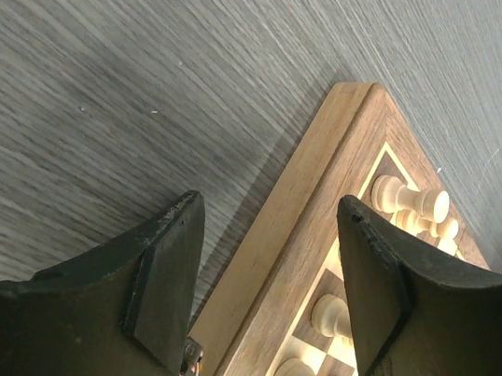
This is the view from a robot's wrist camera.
Query: How far away is the board at <254, 333> from the hand's fingertips in centimeters? Tell me briefly.
Result: Right now, the board at <254, 333> is 4.8 cm from the gripper tips.
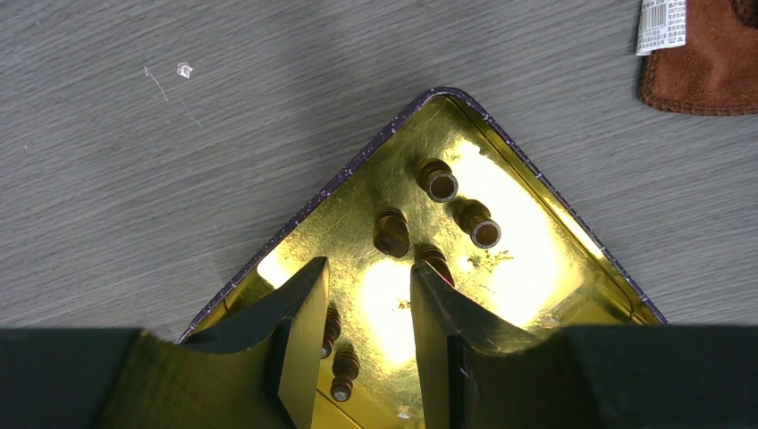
Query: How far away is the gold tray at <548, 281> from the hand's fingertips in centimeters? Tell me briefly.
Result: Right now, the gold tray at <548, 281> is 11.5 cm from the gripper tips.
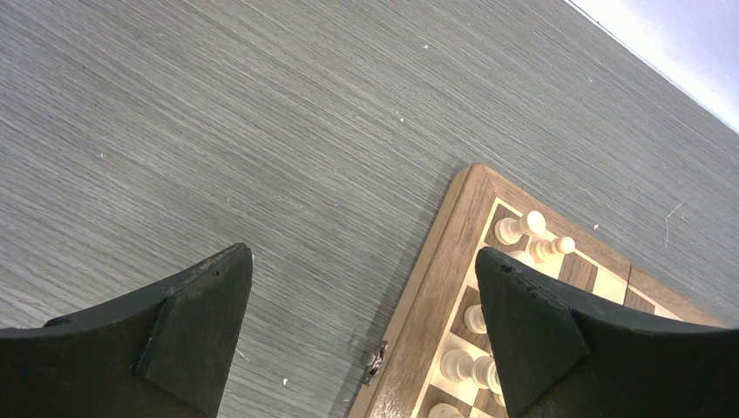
Query: How far away is the board at <409, 387> from the hand's fingertips in centimeters? Tell me briefly.
Result: Right now, the board at <409, 387> is 9.5 cm from the gripper tips.
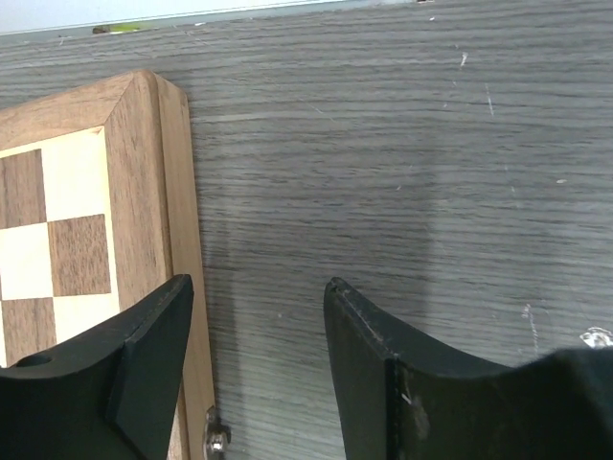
Query: How far away is the board at <52, 184> from the hand's fingertips in centimeters? Tell me briefly.
Result: Right now, the board at <52, 184> is 8.9 cm from the gripper tips.
